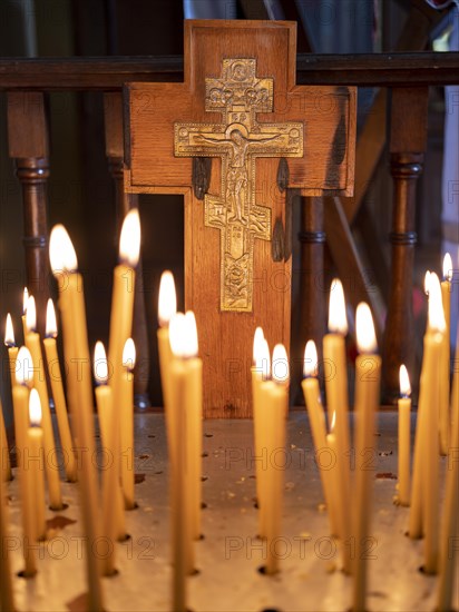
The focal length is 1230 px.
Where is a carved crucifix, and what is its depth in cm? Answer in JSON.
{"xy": [242, 180], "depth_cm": 111.6}
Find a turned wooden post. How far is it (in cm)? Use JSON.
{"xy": [403, 229], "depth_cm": 114.8}
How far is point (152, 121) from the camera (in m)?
1.111
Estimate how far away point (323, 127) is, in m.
1.109
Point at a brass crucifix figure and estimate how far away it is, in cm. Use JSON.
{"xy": [238, 168], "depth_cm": 111.2}
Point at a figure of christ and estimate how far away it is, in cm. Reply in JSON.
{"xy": [237, 168], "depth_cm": 111.1}
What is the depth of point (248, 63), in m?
1.097
